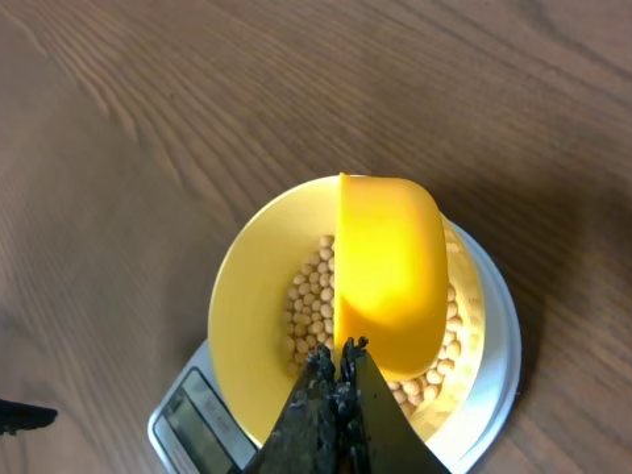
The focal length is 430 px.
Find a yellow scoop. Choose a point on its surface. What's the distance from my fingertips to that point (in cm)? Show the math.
Where the fingertips would meet: pixel (324, 391), depth ≈ 9.5 cm
Yellow scoop: pixel (394, 269), depth ≈ 11.3 cm
Ahead = object depth − fingertip depth = 11.3 − 9.5 = 1.8 cm
Right of the fingertips ≈ 1.9 cm
Down from the fingertips ≈ -2.6 cm
Total distance = √(ahead² + right² + down²) = √(1.8² + 1.9² + (-2.6)²) = 3.7 cm
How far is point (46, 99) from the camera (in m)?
0.462
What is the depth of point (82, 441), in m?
0.316
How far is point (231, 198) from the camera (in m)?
0.321
